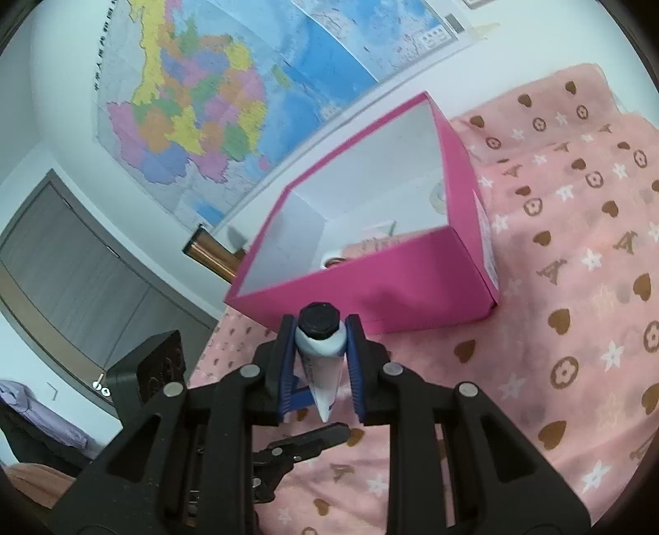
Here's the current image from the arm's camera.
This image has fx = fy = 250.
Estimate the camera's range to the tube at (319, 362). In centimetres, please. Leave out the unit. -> 11.2
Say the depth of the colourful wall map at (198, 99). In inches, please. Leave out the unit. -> 14.9
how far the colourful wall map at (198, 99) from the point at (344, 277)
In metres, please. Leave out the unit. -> 0.462
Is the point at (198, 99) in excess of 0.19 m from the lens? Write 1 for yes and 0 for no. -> 1
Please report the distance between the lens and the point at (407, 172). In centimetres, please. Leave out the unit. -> 34.2
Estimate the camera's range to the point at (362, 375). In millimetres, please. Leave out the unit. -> 77
